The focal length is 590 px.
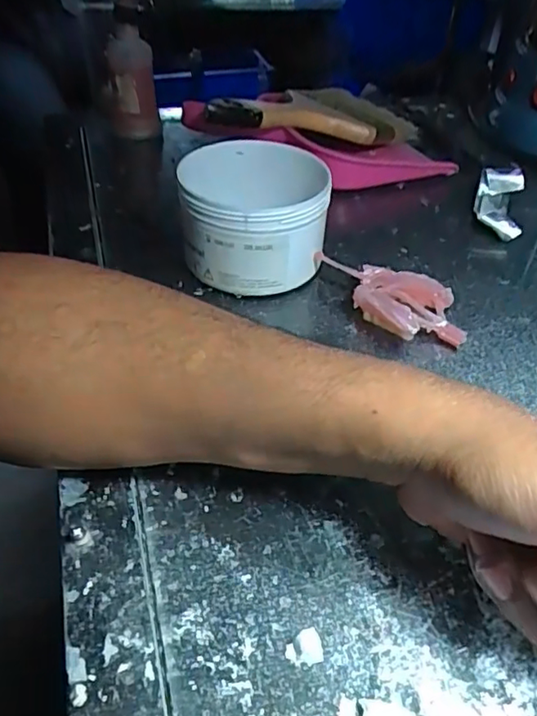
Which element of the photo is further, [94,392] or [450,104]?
[450,104]

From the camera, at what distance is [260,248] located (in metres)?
0.340

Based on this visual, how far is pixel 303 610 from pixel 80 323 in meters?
0.140

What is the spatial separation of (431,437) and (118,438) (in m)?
0.122

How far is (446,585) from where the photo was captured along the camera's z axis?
0.229 metres

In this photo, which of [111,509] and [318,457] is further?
[111,509]

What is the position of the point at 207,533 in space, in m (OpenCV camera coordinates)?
(-0.026, 0.074, 0.243)

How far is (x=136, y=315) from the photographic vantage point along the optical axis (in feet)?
0.777

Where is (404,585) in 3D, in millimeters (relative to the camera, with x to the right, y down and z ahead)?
(54, 91, 228)

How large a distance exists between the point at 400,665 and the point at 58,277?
20.2 centimetres

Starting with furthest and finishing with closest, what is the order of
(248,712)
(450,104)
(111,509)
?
(450,104), (111,509), (248,712)

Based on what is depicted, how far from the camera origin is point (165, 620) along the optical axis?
217 mm

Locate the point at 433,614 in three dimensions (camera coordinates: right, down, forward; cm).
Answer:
(6.4, 9.9, 21.9)

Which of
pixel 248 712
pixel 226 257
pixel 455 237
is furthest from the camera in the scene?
pixel 455 237

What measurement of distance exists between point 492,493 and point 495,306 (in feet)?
0.735

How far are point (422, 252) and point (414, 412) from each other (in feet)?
0.790

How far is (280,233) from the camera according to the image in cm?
33.3

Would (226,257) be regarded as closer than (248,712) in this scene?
No

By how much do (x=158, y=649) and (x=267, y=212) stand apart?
0.720 ft

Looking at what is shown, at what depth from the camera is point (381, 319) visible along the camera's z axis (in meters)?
0.328

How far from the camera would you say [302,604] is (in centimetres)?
22.1

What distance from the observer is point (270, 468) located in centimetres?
23.8

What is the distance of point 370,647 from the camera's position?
0.209 meters
